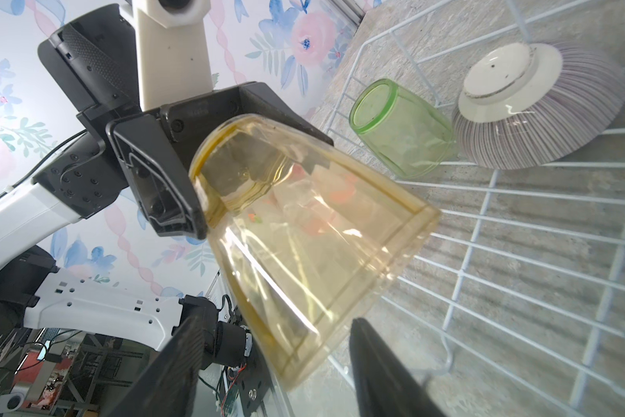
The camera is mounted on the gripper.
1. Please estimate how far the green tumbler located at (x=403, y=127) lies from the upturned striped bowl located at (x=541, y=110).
0.101 m.
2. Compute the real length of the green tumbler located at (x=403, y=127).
0.114 m.
